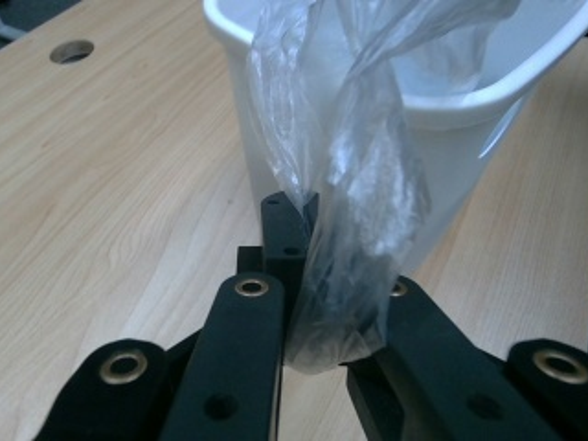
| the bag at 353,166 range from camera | 76 millimetres |
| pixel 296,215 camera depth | 100 millimetres |
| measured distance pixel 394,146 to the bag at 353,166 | 9 millimetres |
